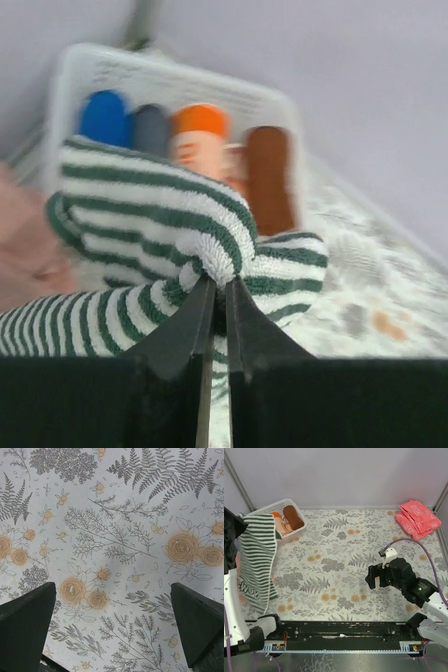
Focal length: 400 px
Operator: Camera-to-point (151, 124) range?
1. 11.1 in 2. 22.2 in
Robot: 2.
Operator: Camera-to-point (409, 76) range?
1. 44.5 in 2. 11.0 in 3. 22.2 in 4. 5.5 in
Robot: 3.
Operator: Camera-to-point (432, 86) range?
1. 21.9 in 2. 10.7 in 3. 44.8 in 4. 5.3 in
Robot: 1.
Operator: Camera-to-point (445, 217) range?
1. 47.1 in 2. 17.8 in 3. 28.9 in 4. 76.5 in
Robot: 3.
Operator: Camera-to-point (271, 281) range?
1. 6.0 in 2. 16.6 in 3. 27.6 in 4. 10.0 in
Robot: 1.
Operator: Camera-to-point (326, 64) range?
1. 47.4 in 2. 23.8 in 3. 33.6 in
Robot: 2.
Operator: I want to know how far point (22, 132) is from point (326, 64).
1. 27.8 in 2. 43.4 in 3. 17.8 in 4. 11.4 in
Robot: 3.
